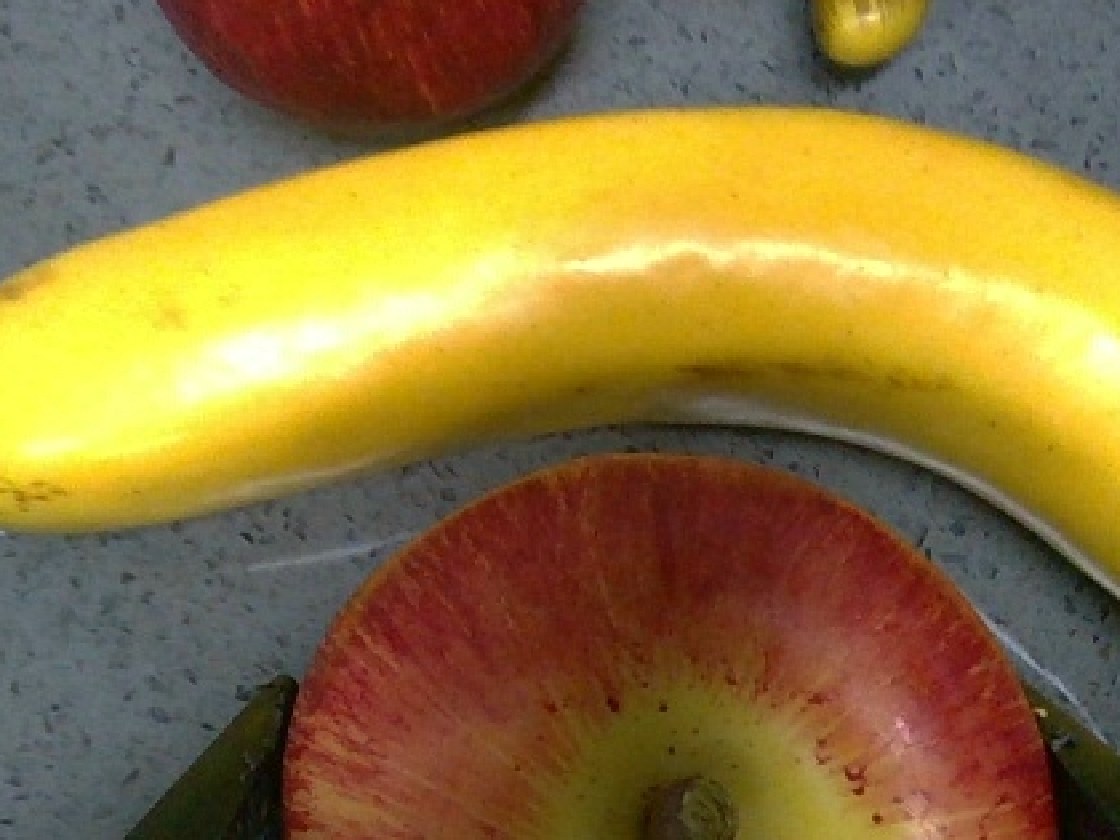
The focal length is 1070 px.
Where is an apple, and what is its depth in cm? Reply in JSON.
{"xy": [673, 809], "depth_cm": 7.6}
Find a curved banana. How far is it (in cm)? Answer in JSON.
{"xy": [916, 294], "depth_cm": 12.0}
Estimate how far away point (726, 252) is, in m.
0.12
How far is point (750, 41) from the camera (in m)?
0.17
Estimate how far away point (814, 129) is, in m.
0.13
